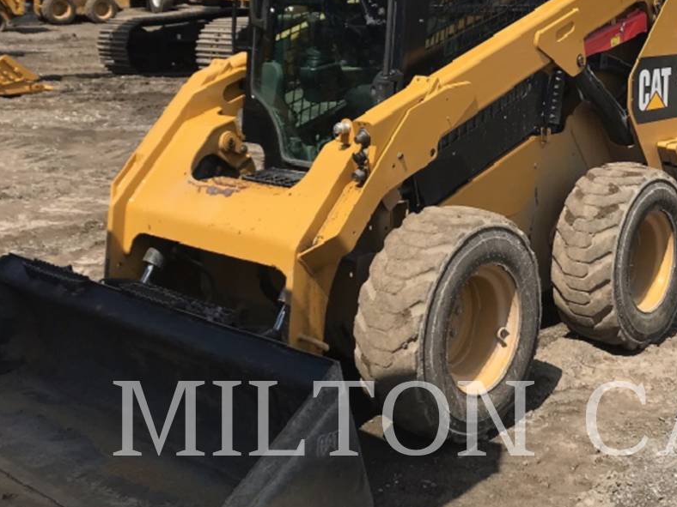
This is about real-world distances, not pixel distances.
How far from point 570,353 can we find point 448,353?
3.31 feet

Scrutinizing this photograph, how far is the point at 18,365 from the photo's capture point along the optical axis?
413cm

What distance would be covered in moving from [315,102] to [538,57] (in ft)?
3.15

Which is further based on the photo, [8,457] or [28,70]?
[28,70]

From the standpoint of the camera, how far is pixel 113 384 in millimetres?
3855

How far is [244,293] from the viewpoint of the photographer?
4123mm

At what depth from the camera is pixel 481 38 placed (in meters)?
4.31

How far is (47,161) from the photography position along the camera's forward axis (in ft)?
29.3

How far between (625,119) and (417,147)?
165 centimetres

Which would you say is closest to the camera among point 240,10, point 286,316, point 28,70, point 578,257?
point 286,316

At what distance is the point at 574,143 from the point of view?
15.7 ft

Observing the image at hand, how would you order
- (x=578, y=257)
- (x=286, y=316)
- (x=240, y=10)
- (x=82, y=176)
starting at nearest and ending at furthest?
(x=286, y=316) → (x=578, y=257) → (x=240, y=10) → (x=82, y=176)

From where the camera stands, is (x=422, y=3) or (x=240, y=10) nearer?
(x=422, y=3)

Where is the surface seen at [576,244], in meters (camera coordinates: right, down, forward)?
(1.04, -0.04, 4.38)

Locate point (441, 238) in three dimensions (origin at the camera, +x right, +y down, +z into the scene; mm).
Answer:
(359, -51, 3527)

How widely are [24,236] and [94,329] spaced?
124 inches

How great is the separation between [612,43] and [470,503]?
2.39 m

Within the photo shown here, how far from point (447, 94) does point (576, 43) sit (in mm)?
932

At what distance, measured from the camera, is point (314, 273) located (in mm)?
3530

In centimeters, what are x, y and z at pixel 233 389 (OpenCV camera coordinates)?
(-34, 44, 338)

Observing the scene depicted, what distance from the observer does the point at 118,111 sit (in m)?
11.2

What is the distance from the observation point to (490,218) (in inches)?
147

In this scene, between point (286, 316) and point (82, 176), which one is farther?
point (82, 176)
